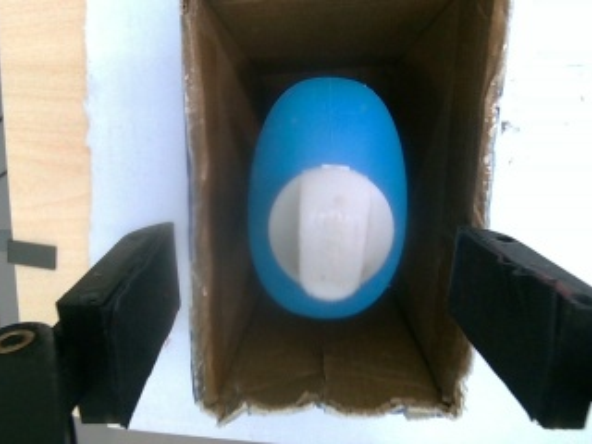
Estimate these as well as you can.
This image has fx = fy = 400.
(1) For this image, determine the depth of the point at (x=111, y=391). [meters] A rough figure will do.
Solution: 0.07
(2) Camera-to-point at (x=47, y=34) range? [meters] A rough figure will do.
Solution: 0.31
(3) Tell me the distance from the camera to the point at (x=404, y=352). [meters] A rough figure will do.
Solution: 0.18
